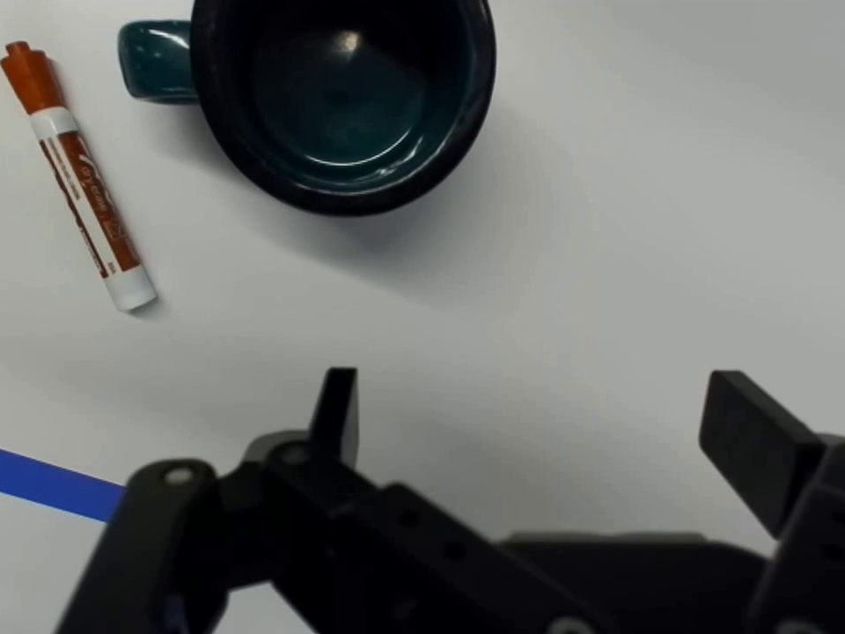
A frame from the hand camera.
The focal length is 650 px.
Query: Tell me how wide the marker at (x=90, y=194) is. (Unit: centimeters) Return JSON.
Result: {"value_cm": 1.8}
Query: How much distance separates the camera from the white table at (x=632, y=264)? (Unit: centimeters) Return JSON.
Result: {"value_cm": 34.0}
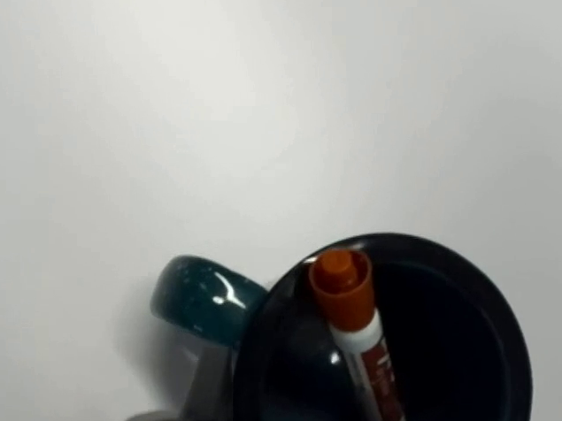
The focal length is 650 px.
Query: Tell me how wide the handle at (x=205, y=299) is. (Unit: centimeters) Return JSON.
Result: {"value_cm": 2.5}
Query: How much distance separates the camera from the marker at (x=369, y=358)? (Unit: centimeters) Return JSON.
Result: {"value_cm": 21.8}
